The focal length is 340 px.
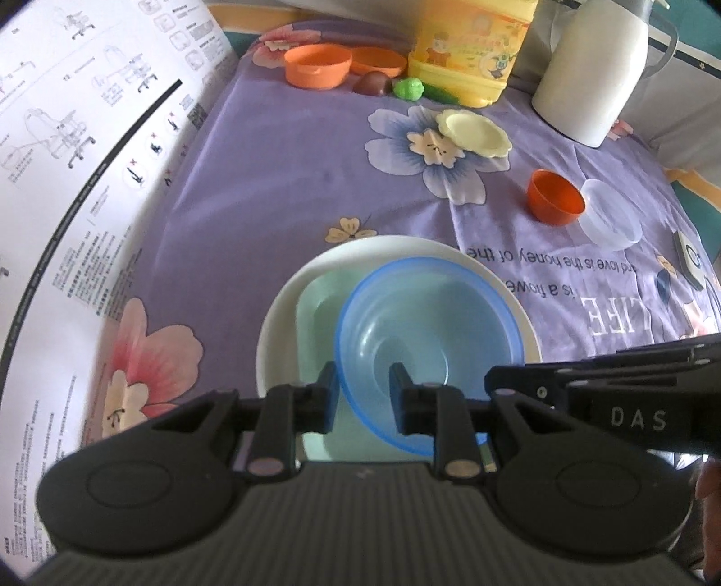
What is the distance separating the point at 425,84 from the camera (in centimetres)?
40.1

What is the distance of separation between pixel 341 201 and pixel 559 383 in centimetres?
22.9

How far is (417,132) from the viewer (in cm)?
35.4

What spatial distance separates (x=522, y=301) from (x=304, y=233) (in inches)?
7.42

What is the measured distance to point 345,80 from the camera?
1.302ft

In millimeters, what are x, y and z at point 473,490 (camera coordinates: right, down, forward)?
(21, 38, 53)

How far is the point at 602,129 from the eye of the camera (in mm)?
400

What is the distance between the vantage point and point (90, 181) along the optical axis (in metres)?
0.222

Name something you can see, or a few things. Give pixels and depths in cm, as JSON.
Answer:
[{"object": "large printed instruction sheet", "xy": [90, 157], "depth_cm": 22.1}, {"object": "purple floral cloth", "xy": [270, 189], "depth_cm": 28.7}, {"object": "yellow scalloped plate", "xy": [473, 133], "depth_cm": 37.1}, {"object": "white thermos", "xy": [590, 72], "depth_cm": 33.0}, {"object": "pale green square plate", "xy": [320, 310], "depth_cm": 22.6}, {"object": "round white plate", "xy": [288, 310], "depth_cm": 21.4}]

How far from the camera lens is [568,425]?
0.070 m

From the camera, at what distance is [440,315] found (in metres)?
0.181

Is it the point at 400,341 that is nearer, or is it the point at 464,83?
the point at 400,341

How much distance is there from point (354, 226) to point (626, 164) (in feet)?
1.755

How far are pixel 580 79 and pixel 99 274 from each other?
0.648m

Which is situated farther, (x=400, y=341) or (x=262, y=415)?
(x=400, y=341)

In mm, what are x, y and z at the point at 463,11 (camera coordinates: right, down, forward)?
(129, -355, 302)

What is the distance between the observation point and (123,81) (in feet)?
0.818

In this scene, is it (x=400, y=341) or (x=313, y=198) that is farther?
(x=313, y=198)
